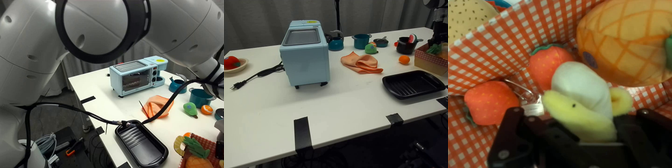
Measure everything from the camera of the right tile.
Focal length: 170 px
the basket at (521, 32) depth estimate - 0.15 m.
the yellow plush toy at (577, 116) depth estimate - 0.11 m.
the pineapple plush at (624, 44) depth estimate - 0.12 m.
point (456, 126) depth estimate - 0.18 m.
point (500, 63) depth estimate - 0.18 m.
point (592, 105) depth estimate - 0.12 m.
